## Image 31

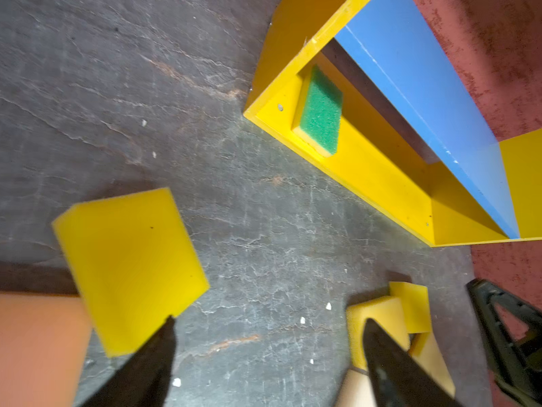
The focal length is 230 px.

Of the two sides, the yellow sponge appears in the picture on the left.
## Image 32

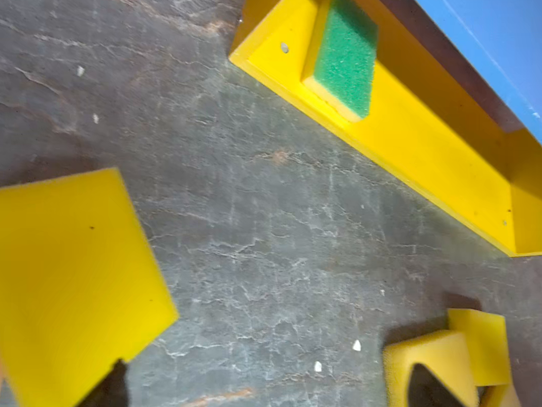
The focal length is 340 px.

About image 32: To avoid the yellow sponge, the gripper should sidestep right.
